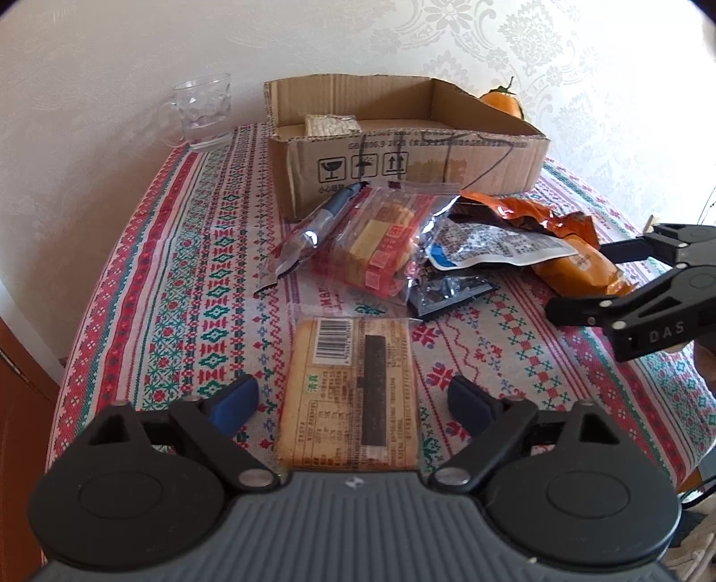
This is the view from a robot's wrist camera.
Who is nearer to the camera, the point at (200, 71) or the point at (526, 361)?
I'd say the point at (526, 361).

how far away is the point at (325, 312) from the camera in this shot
Depth: 7.6 in.

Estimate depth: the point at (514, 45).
15.9 in, roughly.

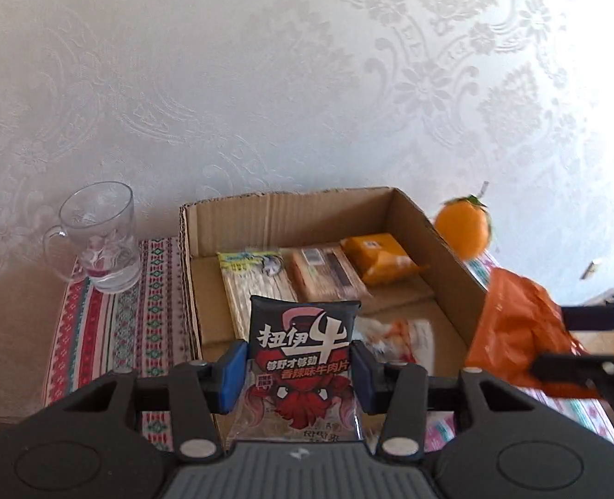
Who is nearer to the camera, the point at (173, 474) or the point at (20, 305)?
I'd say the point at (173, 474).

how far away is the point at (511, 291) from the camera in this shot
Depth: 7.1 in.

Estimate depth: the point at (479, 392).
3.1 in, roughly.

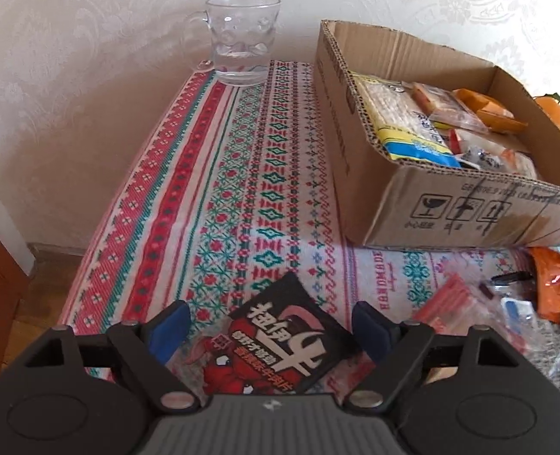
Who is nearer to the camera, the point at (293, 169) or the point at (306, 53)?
I'd say the point at (293, 169).

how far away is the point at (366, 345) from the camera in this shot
Depth: 5.0 in.

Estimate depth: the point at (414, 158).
8.1 in, roughly.

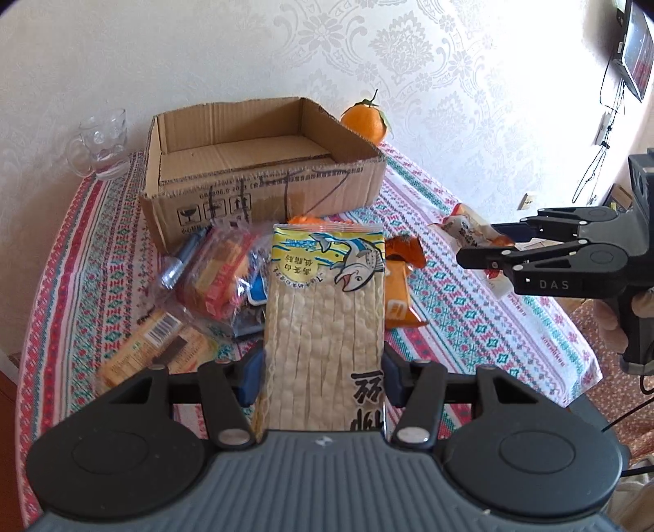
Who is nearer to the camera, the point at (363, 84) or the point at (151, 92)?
I'd say the point at (151, 92).

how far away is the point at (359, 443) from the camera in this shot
Depth: 2.3 in.

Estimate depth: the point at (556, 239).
8.3 in, roughly.

